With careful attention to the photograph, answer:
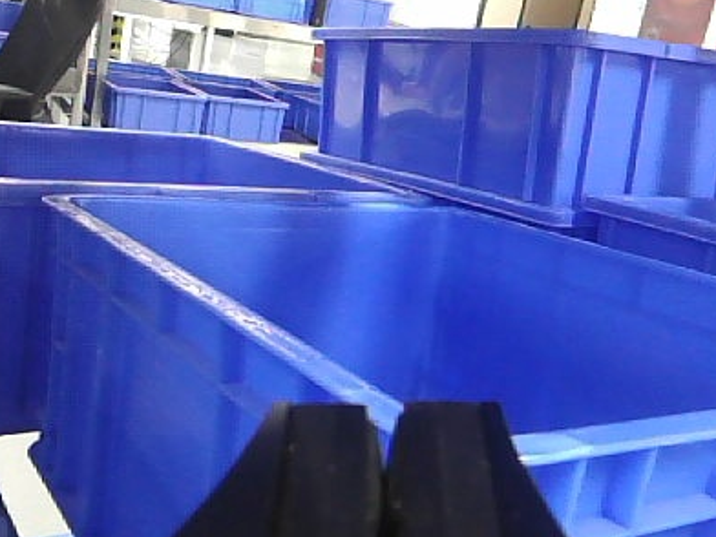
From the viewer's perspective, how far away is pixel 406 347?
2.364ft

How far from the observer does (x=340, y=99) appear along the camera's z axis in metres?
1.135

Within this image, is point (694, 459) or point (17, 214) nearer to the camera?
point (694, 459)

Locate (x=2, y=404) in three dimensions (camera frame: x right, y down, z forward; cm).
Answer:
(-23.1, 8.8, 59.9)

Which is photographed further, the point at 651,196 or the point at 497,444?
the point at 651,196

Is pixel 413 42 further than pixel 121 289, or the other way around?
pixel 413 42

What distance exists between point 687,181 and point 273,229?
19.40 inches

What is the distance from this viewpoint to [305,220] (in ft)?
2.108

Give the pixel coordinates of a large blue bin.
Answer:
(536, 302)

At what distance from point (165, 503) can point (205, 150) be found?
679mm

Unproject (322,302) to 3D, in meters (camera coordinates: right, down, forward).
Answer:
(-0.026, 0.025, 0.664)

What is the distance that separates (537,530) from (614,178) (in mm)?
806

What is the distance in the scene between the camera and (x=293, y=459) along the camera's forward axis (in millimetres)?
102

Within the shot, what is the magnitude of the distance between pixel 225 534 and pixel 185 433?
11.48 inches

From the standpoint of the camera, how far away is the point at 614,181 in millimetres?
856

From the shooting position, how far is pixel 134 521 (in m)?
0.428

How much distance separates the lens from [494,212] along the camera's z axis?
88.6cm

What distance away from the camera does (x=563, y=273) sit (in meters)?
0.612

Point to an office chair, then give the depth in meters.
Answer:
(33, 33), 2.591 meters
